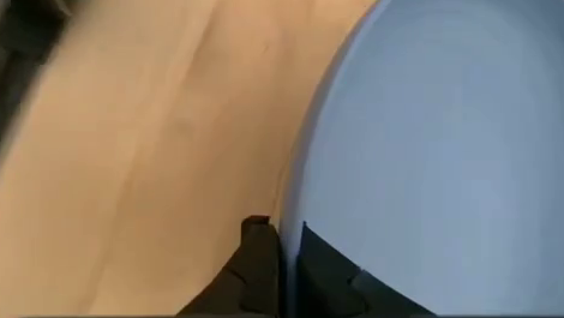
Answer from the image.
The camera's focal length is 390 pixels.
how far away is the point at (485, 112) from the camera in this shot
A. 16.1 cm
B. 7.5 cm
A
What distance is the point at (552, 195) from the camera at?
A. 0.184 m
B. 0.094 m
A
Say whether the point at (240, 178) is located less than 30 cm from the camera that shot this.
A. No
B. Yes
B
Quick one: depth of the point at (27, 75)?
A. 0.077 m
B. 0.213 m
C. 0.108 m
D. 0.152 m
D
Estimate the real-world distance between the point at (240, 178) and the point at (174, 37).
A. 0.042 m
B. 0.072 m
B
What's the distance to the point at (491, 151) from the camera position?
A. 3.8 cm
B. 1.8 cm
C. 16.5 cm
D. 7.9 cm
C
